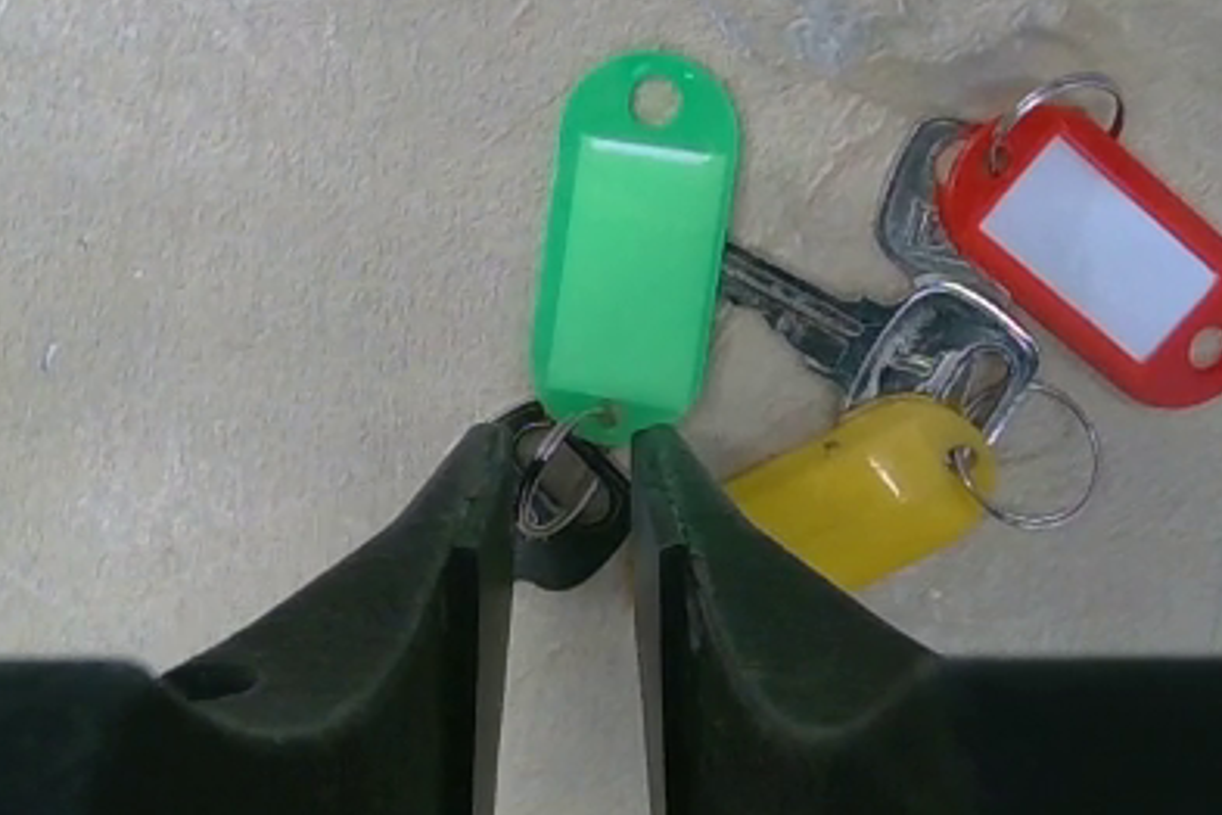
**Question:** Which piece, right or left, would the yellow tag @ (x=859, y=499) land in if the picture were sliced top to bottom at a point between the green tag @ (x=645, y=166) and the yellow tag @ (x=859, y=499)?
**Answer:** Right.

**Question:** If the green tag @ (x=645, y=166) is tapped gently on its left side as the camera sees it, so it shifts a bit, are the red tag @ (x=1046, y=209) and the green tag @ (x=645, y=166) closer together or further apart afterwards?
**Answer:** Closer together.

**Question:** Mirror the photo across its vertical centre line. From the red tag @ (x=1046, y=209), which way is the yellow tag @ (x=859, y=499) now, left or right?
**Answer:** Right.

